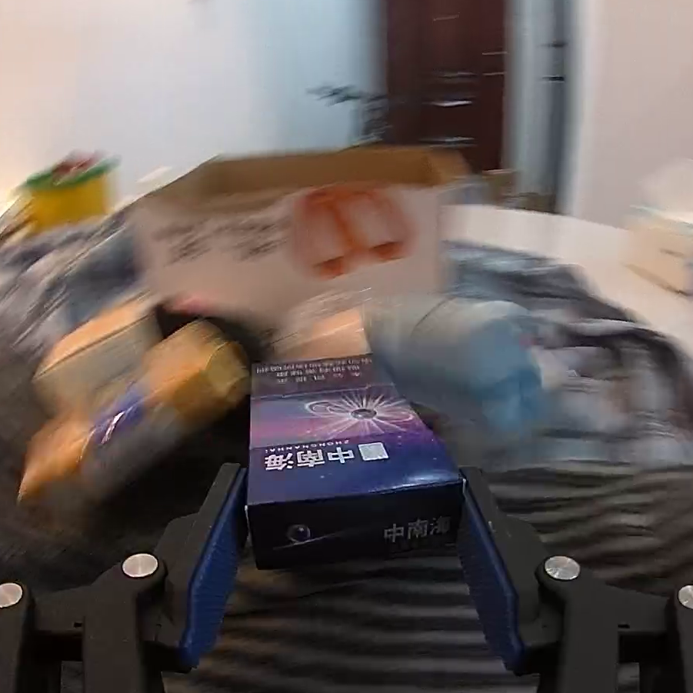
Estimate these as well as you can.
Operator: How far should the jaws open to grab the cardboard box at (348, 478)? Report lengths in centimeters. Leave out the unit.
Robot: 4.8
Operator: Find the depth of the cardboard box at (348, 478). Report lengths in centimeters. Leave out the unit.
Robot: 10.5
